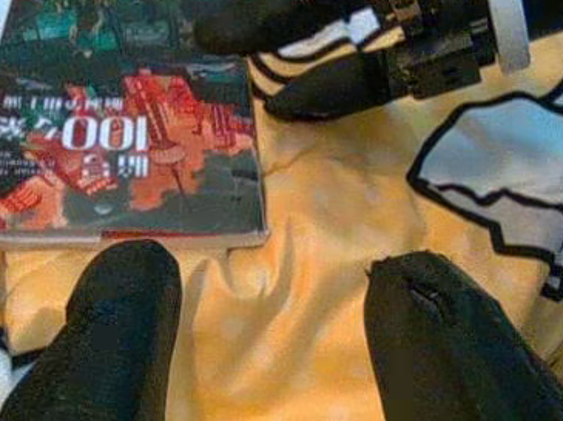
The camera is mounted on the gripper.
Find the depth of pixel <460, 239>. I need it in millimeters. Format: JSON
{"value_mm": 292}
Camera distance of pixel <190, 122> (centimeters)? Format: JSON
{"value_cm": 31.6}
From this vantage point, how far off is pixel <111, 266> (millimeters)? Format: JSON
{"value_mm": 87}
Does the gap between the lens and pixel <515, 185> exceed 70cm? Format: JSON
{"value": false}
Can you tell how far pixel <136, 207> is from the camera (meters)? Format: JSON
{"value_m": 0.283}
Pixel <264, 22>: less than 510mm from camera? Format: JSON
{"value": true}
